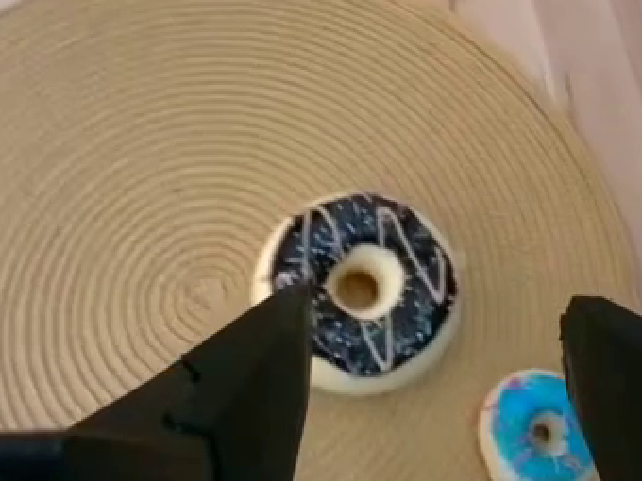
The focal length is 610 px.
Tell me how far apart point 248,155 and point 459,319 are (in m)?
0.121

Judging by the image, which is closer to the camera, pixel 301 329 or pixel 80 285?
pixel 301 329

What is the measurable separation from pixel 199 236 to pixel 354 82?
4.11 inches

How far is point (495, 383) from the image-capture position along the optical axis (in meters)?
0.254

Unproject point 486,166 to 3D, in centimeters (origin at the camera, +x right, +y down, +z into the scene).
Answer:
(7.8, -3.5, 28.1)

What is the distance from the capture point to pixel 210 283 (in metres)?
0.269

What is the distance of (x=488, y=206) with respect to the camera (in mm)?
276

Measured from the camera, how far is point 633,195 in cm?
27.9

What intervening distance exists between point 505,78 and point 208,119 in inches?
5.77

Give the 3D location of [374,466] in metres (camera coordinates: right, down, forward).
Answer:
(0.022, 0.090, 0.247)

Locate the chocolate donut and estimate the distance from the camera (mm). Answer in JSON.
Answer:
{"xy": [359, 287], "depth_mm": 249}

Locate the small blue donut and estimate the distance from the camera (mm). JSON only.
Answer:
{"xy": [537, 432], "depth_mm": 239}

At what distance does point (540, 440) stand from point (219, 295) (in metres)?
0.144

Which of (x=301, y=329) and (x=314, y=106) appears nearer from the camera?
(x=301, y=329)

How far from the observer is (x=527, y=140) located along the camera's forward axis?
285 millimetres

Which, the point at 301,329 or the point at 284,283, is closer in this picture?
the point at 301,329

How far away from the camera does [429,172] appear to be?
28.1cm

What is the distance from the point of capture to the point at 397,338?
9.14 inches

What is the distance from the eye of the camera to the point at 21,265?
273mm
